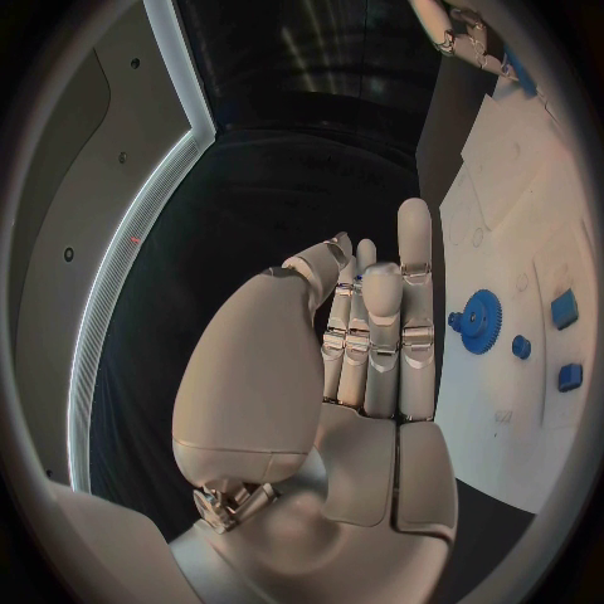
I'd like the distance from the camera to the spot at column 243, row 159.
89.5 cm
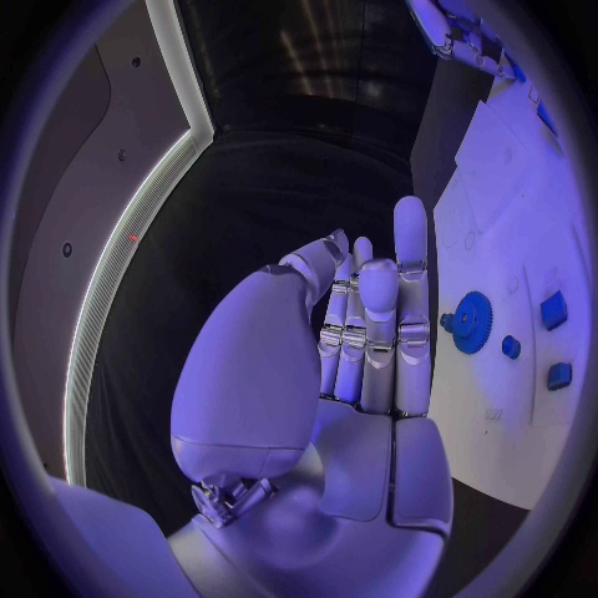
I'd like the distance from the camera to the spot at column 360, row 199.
70.0 cm
